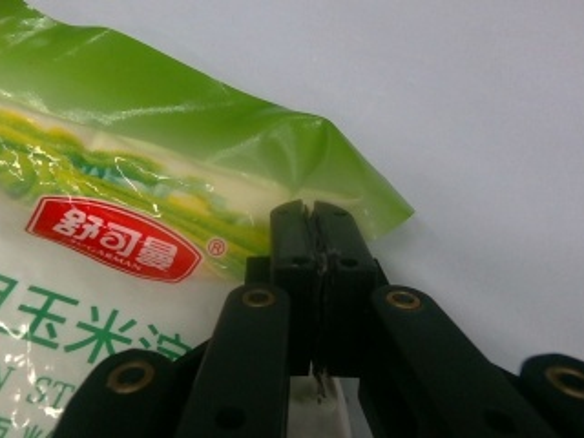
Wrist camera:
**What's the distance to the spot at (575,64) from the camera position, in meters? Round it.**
0.17 m

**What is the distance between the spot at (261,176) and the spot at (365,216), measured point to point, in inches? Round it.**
1 in

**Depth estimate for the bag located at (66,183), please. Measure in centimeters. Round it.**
8 cm

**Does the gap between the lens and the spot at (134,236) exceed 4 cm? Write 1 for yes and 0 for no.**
1

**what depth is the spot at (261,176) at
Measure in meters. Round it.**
0.10 m

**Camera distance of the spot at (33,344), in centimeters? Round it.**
7 cm

